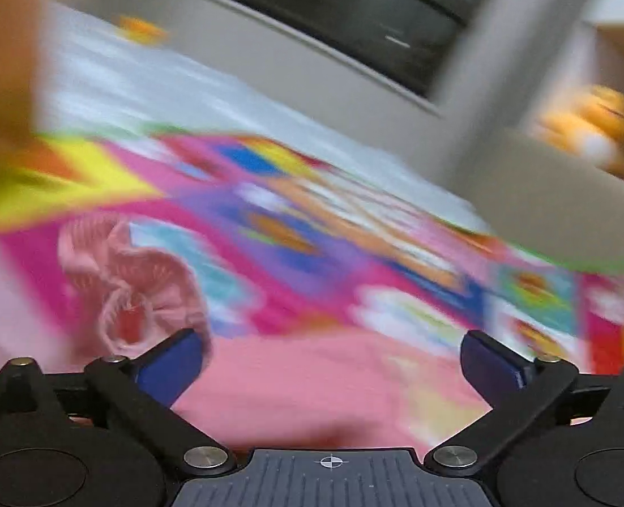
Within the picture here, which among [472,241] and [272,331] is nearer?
[272,331]

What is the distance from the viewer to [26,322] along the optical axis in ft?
0.647

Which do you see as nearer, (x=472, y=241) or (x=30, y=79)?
(x=30, y=79)

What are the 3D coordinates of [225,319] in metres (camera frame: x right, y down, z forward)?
(-0.062, 0.047, 0.296)

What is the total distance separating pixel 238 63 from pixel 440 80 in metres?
1.088

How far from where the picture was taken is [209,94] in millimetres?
896

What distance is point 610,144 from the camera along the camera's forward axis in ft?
3.720

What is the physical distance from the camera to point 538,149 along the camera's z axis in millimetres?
1118

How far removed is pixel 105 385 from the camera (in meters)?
0.082

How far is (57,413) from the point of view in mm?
68

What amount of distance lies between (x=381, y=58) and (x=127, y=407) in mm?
2351

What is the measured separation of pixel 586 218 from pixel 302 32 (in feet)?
5.875

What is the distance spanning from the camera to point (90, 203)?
321 millimetres

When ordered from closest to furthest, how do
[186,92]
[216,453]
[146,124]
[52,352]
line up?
1. [216,453]
2. [52,352]
3. [146,124]
4. [186,92]

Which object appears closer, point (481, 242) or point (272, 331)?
point (272, 331)

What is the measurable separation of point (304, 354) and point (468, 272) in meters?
0.493

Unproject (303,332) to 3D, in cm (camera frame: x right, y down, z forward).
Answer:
(-0.7, 6.1, 32.4)

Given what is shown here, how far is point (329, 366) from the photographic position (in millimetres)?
283

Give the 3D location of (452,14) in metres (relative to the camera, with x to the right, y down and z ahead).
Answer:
(0.756, -1.295, 1.944)

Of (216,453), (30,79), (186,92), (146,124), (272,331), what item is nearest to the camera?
(216,453)

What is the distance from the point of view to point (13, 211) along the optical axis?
0.846ft

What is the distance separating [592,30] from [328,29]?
1.374 metres

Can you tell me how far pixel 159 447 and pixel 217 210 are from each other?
37.9cm
